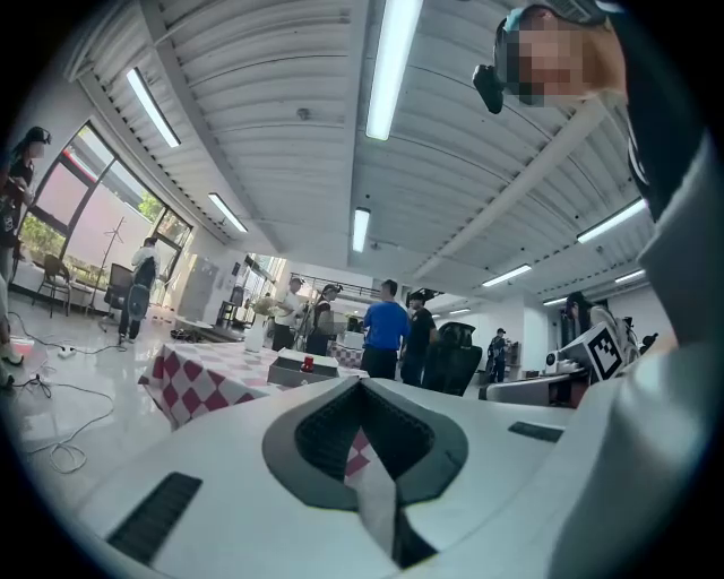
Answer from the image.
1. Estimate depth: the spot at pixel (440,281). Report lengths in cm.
469.3 cm
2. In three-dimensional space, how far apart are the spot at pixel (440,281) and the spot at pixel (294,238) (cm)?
412.2 cm
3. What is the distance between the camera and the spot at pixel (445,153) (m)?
1.465 m
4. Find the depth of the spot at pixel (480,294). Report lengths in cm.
443.2 cm
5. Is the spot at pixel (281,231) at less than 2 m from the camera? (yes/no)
no
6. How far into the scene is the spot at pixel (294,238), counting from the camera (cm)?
391.4 cm
